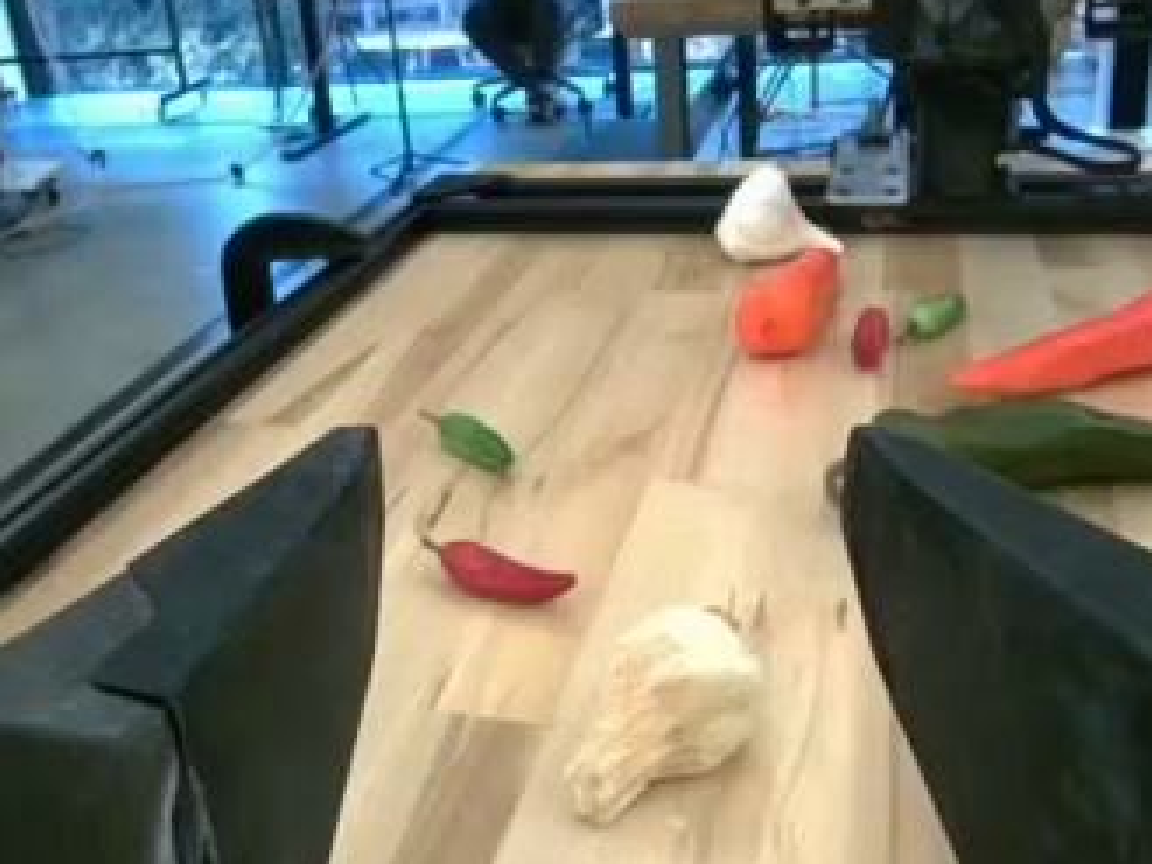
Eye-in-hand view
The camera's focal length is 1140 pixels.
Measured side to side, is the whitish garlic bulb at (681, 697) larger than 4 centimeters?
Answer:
yes
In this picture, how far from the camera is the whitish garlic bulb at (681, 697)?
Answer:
about 30.6 centimeters
